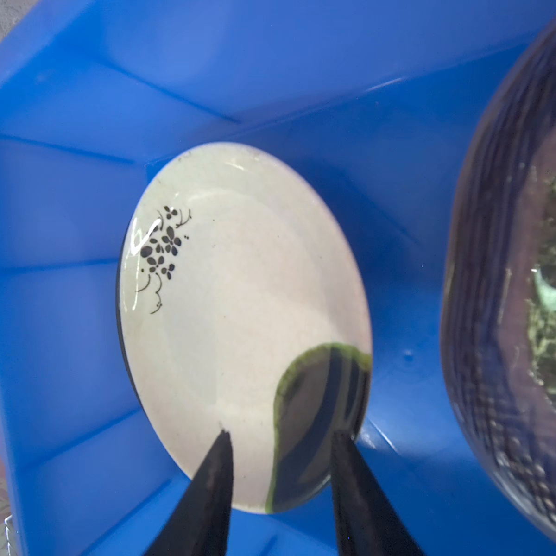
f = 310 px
[request] Would a gripper nudging the blue plastic bin at pixel [49, 217] straight to the image's closest side edge push it right or left?
[reply] Left
[request] Suppose a toy car drives from the blue plastic bin at pixel [49, 217] straight to the photo's right side. Does it have to cross the middle of the photo?
[reply] Yes
